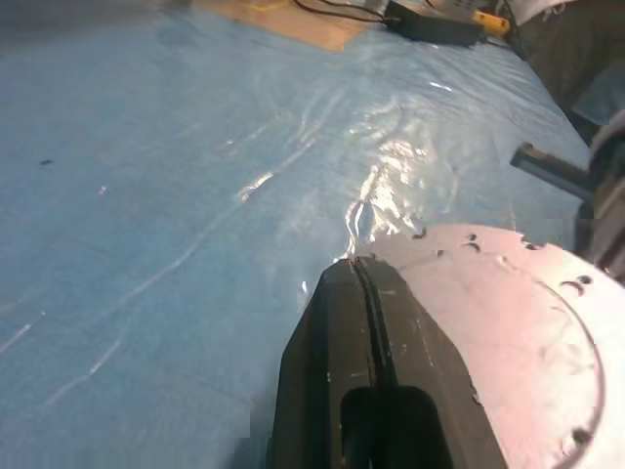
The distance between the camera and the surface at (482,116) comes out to 43.9 centimeters.
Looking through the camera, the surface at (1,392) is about 12.2 centimeters away.
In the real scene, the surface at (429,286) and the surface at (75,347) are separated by 12.5 centimeters, point to point.
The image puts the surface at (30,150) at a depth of 22.1 centimeters.
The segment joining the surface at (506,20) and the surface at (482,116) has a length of 57.7 centimeters.
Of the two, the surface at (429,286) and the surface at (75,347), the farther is the surface at (75,347).
